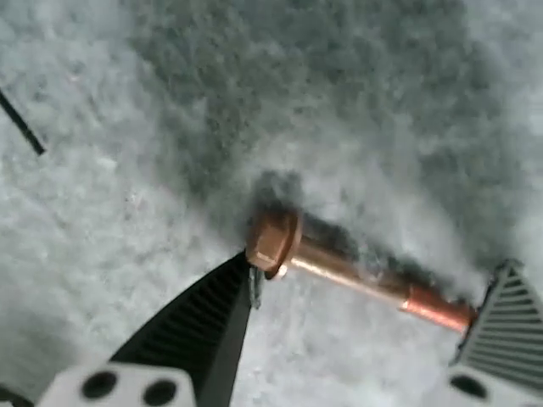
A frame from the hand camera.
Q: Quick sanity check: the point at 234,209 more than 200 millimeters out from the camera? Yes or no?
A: No
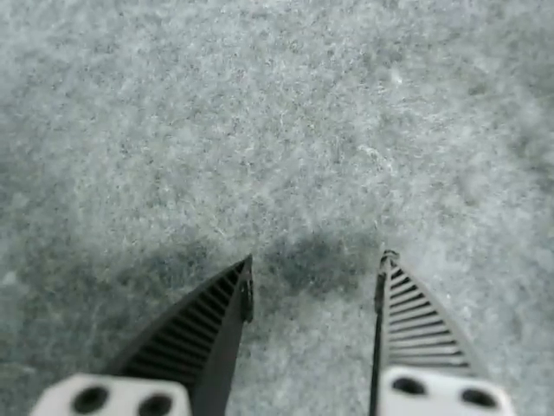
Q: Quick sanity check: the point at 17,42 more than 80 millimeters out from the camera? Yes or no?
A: Yes
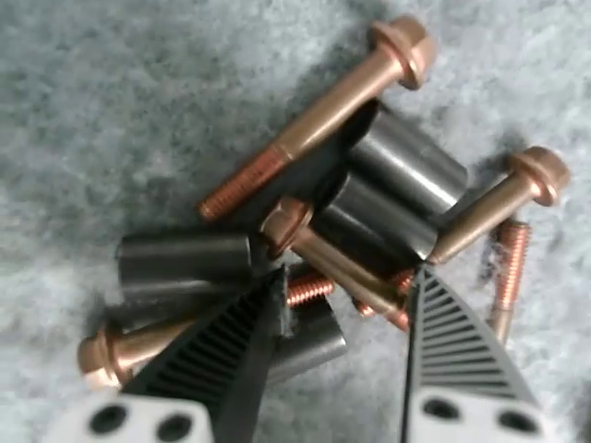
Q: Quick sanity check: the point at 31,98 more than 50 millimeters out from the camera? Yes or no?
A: Yes
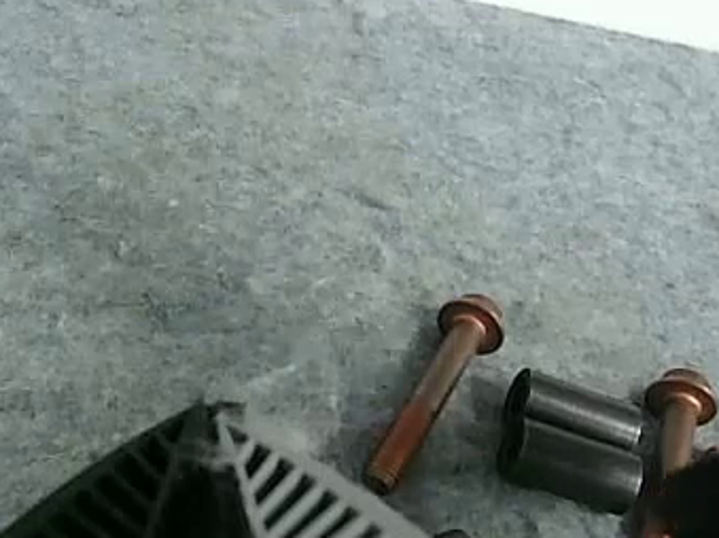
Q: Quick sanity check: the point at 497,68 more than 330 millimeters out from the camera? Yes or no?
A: Yes
